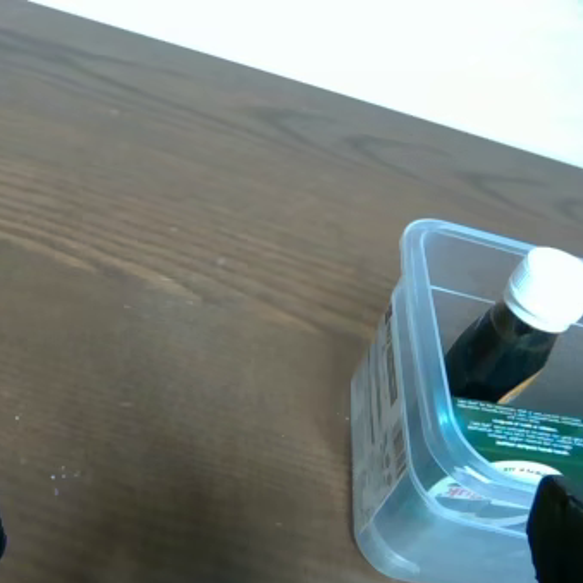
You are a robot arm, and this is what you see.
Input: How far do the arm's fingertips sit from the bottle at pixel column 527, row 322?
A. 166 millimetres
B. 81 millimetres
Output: A
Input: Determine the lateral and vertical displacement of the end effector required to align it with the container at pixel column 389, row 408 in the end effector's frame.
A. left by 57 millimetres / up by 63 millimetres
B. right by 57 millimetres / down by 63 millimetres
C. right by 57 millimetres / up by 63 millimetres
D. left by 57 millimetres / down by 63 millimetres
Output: B
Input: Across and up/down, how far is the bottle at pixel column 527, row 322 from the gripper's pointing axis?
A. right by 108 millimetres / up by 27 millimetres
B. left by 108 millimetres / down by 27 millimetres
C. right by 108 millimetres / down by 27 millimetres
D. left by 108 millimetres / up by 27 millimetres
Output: C
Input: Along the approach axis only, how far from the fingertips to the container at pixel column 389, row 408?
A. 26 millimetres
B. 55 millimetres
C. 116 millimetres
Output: C
